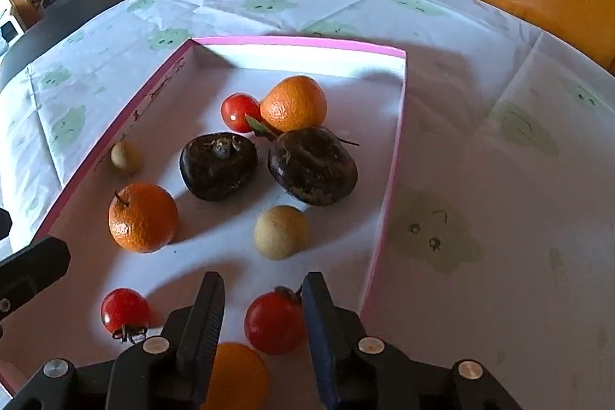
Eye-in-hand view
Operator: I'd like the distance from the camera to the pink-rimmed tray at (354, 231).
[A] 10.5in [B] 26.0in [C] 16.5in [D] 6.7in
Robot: D
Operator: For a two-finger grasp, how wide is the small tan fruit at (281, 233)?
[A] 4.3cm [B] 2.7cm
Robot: B
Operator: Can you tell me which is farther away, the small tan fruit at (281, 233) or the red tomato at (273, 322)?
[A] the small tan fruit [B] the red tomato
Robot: A
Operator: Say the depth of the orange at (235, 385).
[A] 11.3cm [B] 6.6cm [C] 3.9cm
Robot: A
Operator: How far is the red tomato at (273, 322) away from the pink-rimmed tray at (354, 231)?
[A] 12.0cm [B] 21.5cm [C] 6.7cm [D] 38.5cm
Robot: C
